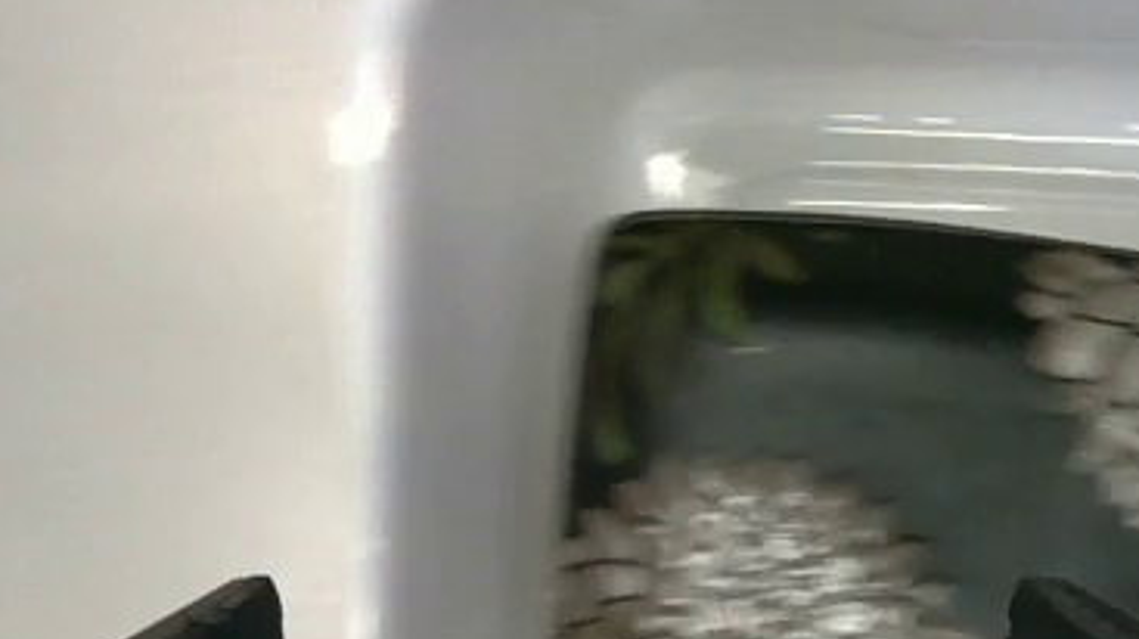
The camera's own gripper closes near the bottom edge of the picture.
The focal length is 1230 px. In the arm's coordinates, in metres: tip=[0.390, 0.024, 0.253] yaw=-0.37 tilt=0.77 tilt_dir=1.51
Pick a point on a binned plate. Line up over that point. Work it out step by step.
Binned plate: at (920, 569)
Where the gripper would land: (841, 426)
Gap right in the picture: about 0.021 m
Gap up in the picture: about -0.040 m
Picture right, in the arm's axes = (cos(yaw), sin(yaw)) = (cos(-0.37), sin(-0.37)) = (0.932, -0.362)
Picture up, in the arm's axes = (-sin(yaw), cos(yaw)) = (0.362, 0.932)
Move = gap right * picture right + gap up * picture up = 0.021 * (0.932, -0.362) + (-0.040) * (0.362, 0.932) = (0.005, -0.045) m
Goal = tip + move = (0.390, 0.024) + (0.005, -0.045) = (0.395, -0.021) m
Distance to move = sqrt(0.005^2 + (-0.045)^2) = 0.045 m
Lined up before moving (within 0.02 m)? 0.045 >= 0.02, so no
